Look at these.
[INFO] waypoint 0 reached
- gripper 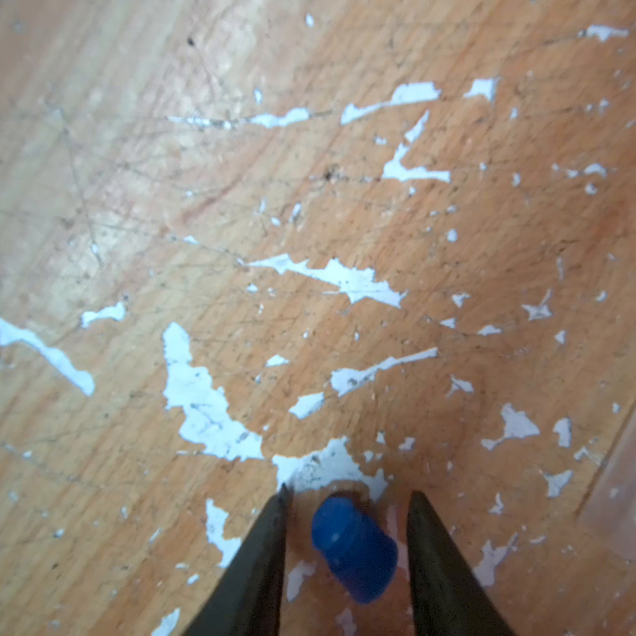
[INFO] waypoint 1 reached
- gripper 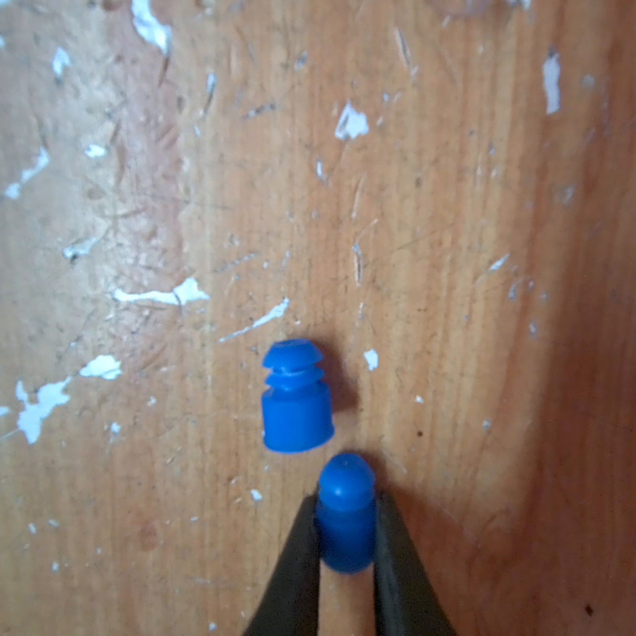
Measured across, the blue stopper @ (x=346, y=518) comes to 1.5 centimeters.
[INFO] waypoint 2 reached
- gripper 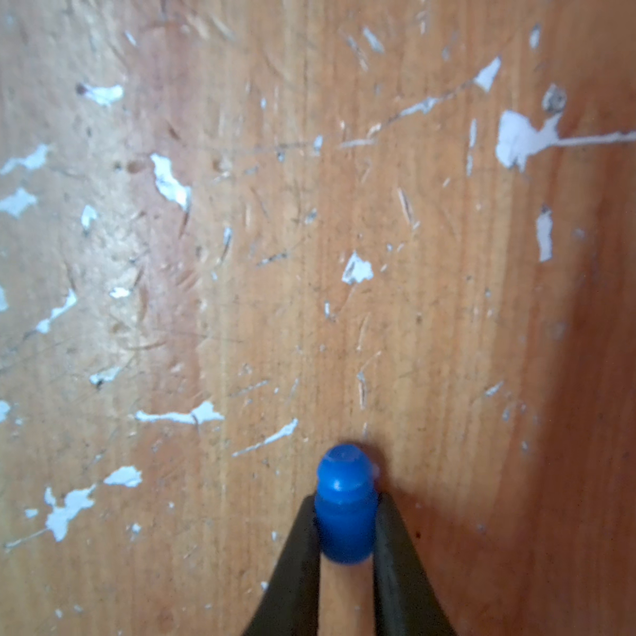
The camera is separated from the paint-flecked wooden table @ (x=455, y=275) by 8.5 centimeters.
